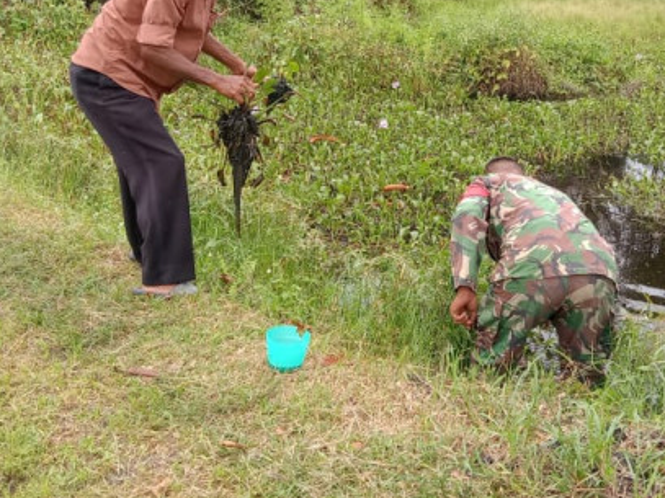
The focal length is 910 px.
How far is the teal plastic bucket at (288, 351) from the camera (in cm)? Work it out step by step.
Opposite edges: (288, 324), (288, 372)
True size ≈ 17.7 cm
Size in the image = 372 − 324 = 48 px
Depth = focal length × true size / size in the image = 910 × 17.7 / 48 = 335.6 cm
